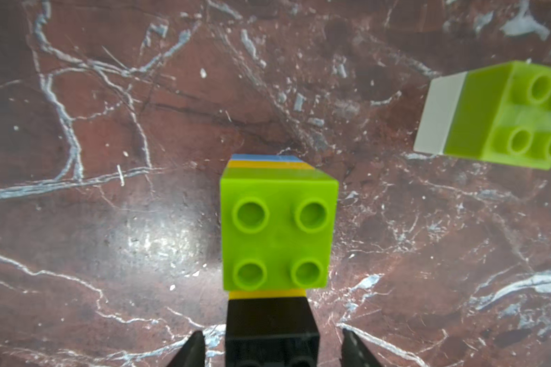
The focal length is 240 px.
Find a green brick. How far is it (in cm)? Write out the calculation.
Position in the image: (277, 204)
Opposite edges: (221, 229), (333, 229)
Apparent size = 333 - 221 = 112 px
True size ~ 3.0 cm
Depth = focal length * true size / apparent size = 240 * 3.0 / 112 = 6.4 cm
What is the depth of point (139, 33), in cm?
9.8
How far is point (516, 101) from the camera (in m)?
0.082
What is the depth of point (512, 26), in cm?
11.3
